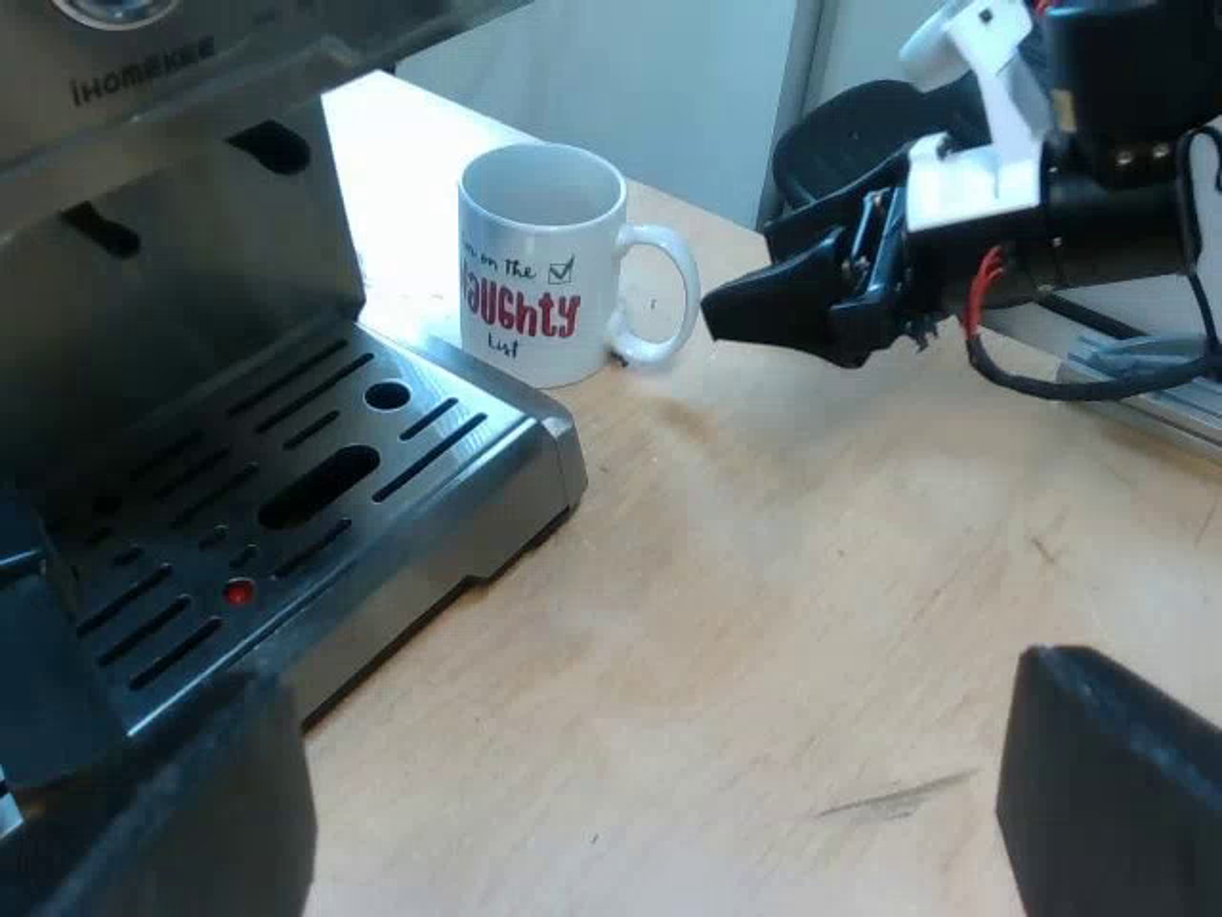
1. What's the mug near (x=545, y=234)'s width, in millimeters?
The mug near (x=545, y=234): about 113 millimeters.
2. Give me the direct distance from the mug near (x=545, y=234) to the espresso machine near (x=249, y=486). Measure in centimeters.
Close to 17.7 centimeters.
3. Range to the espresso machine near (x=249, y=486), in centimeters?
It's 44.0 centimeters away.
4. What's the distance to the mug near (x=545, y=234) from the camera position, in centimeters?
Approximately 52.4 centimeters.
